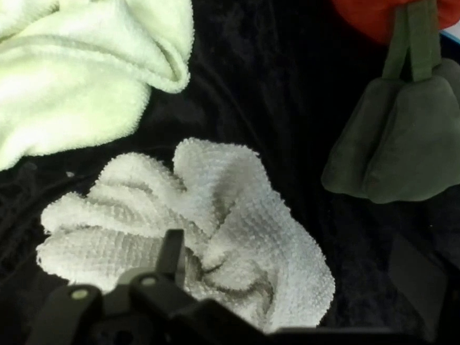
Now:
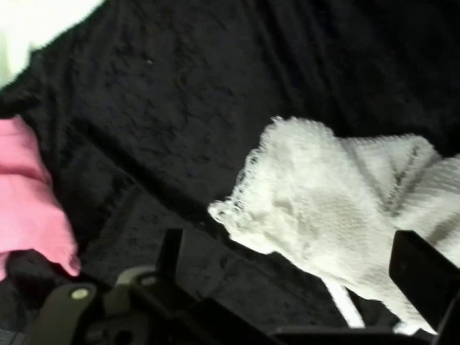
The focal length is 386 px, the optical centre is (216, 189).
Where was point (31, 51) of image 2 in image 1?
[23, 156]
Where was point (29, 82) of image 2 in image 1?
[3, 183]
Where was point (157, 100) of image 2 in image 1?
hidden
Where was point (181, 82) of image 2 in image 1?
hidden
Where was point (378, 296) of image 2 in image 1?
out of view
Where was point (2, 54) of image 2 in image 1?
out of view
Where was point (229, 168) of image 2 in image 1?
hidden
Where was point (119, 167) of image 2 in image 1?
hidden
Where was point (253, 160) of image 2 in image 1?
hidden
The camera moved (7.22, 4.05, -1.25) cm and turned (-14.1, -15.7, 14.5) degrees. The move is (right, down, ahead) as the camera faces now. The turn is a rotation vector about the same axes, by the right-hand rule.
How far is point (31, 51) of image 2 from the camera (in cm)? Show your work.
Match in image 1: (23, 156)
Lens distortion: small
Corrected for the turn = (23, 156) rotated by (14.1, 15.7, -14.5) degrees = (123, 100)
Shift in x = 123 − 31 = 92 px
Pixels from centre = 123 − 216 = -93 px
Depth = (focal length × move right − pixels from centre × move ahead) / shift = (386 × 7.22 − (-93) × (-1.25)) / 92 = (2786.92 − 116.25) / 92 = 2670.67 / 92 = 29.0 cm
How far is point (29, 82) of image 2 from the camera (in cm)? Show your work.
Match in image 1: (3, 183)
Lens distortion: small
Corrected for the turn = (3, 183) rotated by (14.1, 15.7, -14.5) degrees = (116, 129)
Shift in x = 116 − 29 = 87 px
Pixels from centre = 116 − 216 = -100 px
Depth = (focal length × move right − pixels from centre × move ahead) / shift = (386 × 7.22 − (-100) × (-1.25)) / 87 = (2786.92 − 125) / 87 = 2661.92 / 87 = 30.6 cm
